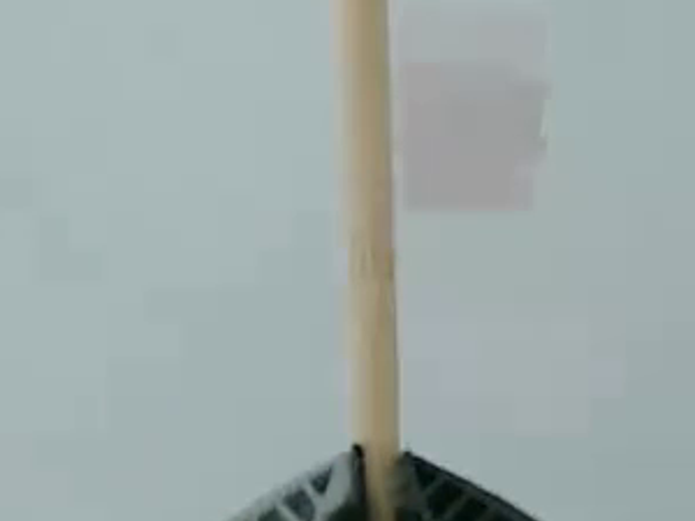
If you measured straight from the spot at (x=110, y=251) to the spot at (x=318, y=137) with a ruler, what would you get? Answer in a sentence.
They're about 8 cm apart.
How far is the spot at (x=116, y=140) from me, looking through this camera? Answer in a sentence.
It's 38 cm away.
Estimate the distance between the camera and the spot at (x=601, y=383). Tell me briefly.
Somewhere near 43 cm.
